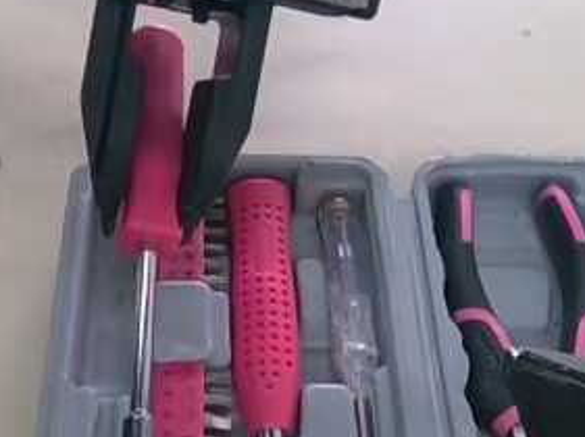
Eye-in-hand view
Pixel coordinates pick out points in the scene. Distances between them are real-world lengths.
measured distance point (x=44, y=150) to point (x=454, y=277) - 0.17 metres
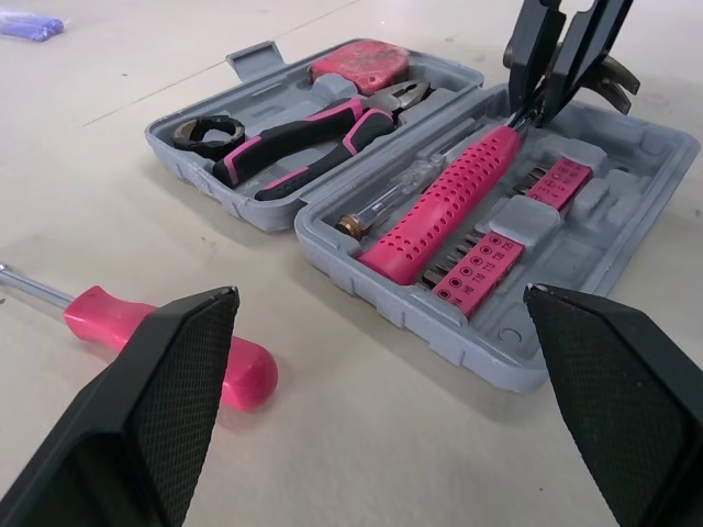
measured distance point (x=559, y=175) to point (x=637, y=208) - 0.04 metres
